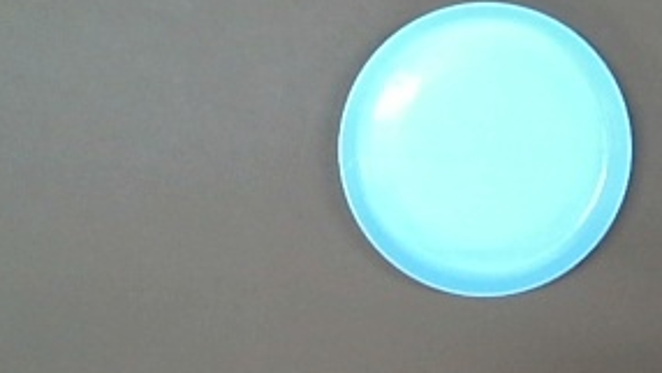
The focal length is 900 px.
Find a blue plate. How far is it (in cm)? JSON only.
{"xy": [487, 140], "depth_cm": 58.1}
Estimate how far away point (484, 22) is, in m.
0.566
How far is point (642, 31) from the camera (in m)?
0.575
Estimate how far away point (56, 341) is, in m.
0.608
